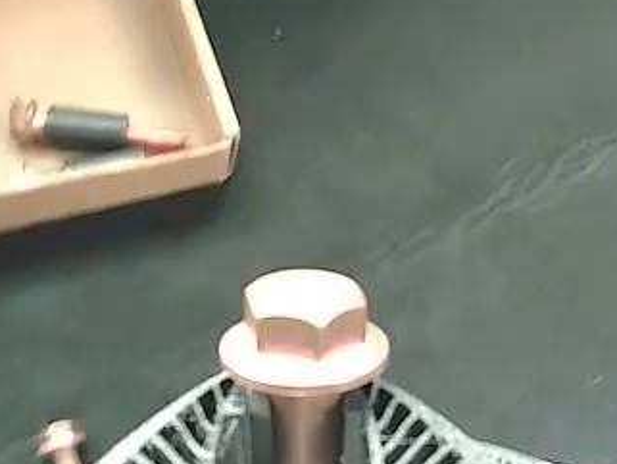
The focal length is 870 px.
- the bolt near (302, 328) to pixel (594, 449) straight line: 13.6 inches
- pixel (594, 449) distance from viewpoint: 16.6 inches
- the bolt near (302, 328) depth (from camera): 4.7 inches
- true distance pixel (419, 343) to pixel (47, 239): 7.3 inches
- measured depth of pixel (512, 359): 17.1 inches
